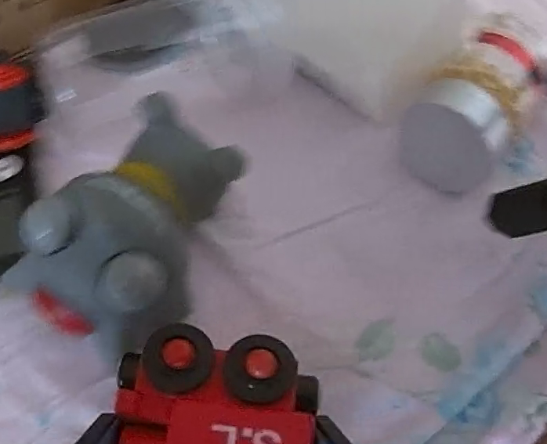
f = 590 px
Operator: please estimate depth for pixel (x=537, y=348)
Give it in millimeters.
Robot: About 187 millimeters from the camera.
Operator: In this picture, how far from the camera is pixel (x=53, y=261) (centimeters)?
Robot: Estimated at 15 centimeters.
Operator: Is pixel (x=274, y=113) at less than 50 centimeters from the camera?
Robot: Yes.
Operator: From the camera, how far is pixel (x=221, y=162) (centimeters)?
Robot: Looks like 17 centimeters.
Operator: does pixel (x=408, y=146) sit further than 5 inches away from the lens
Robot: Yes.
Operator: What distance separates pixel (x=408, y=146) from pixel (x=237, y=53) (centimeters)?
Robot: Approximately 7 centimeters.
